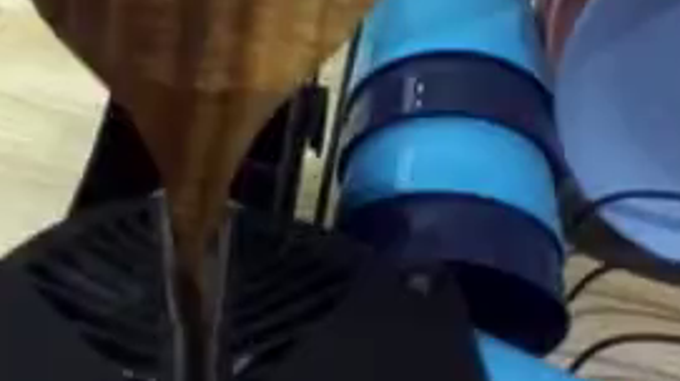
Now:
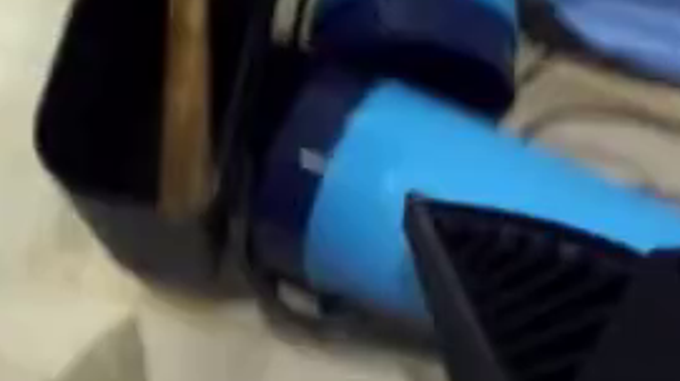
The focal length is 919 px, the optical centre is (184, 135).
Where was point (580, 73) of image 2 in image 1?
[635, 286]
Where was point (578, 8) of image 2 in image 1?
[627, 216]
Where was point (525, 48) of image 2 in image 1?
[571, 261]
